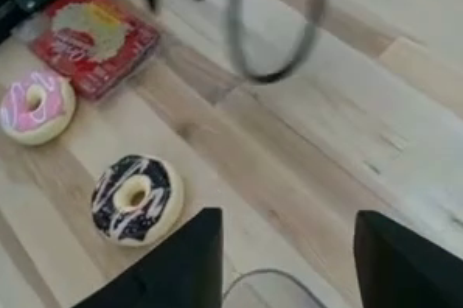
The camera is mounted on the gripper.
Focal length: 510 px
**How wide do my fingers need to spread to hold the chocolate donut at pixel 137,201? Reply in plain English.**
Best guess: 8.1 centimetres.

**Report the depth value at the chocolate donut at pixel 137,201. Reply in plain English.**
43.5 centimetres.

